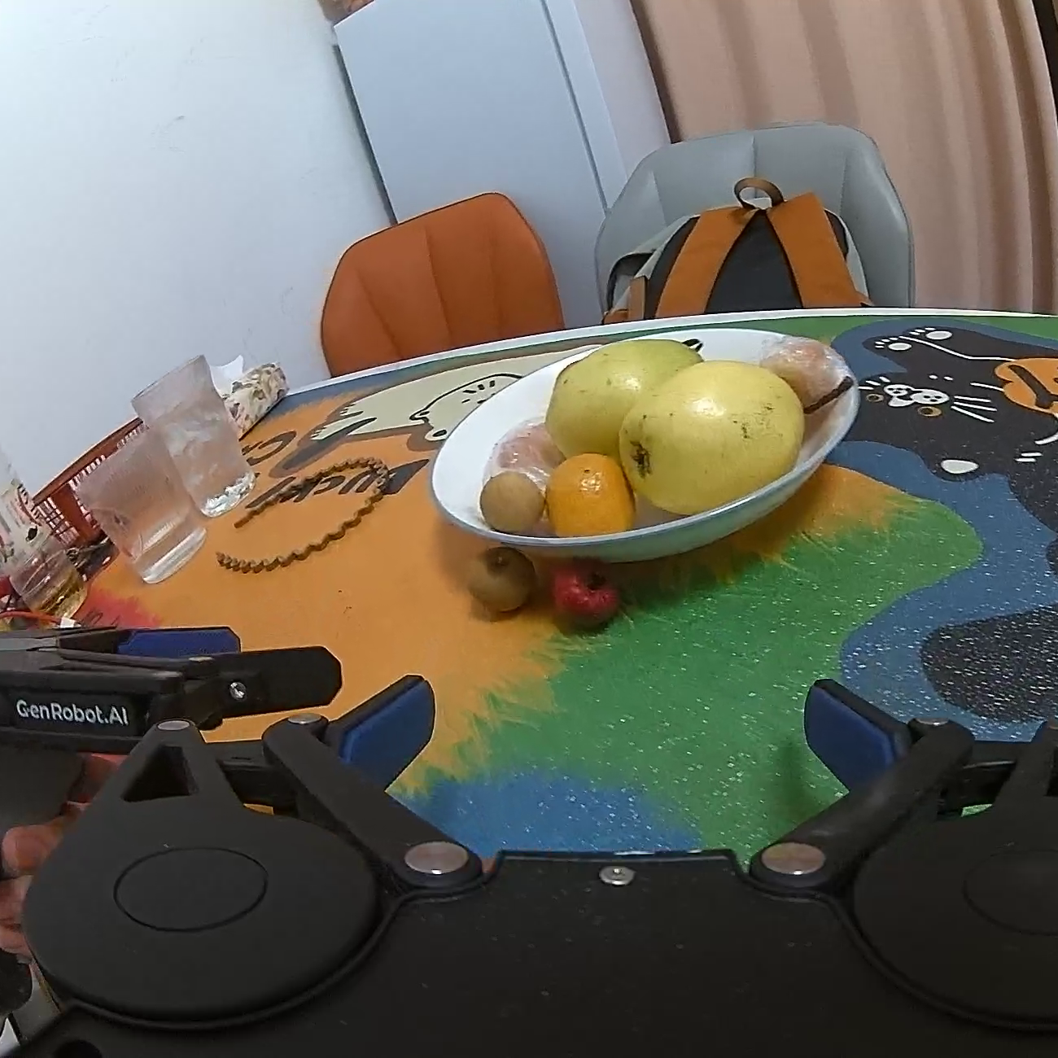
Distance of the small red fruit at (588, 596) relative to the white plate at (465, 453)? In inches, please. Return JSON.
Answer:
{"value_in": 5.0}
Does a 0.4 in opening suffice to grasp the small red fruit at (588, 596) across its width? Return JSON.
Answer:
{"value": false}
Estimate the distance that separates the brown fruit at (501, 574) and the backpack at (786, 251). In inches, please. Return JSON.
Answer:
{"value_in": 24.2}
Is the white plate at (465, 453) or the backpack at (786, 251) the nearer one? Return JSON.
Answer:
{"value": "white plate"}
